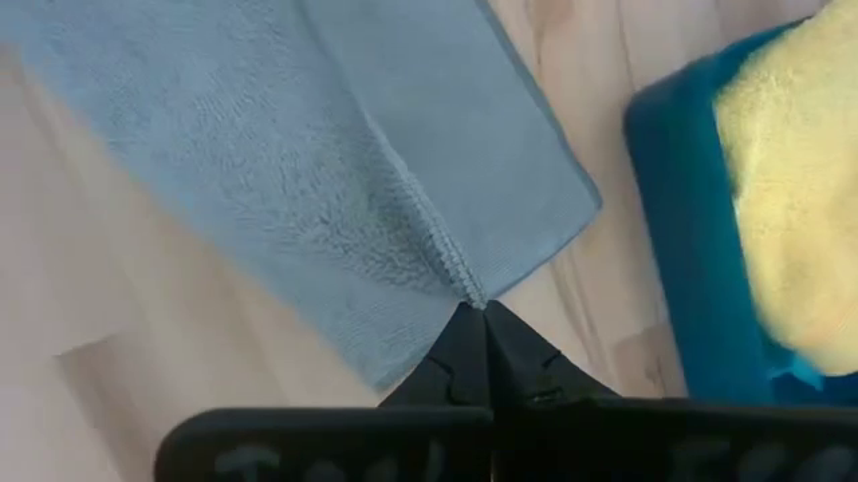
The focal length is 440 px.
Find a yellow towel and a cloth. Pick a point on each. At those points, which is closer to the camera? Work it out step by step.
Yellow towel: pixel (787, 102), depth ≈ 17.7 cm
Cloth: pixel (331, 126), depth ≈ 20.6 cm
Comparison: 17.7 < 20.6
Closer to the camera: yellow towel
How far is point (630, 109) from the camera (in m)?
0.229
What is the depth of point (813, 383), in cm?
26.6
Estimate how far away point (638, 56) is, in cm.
23.2
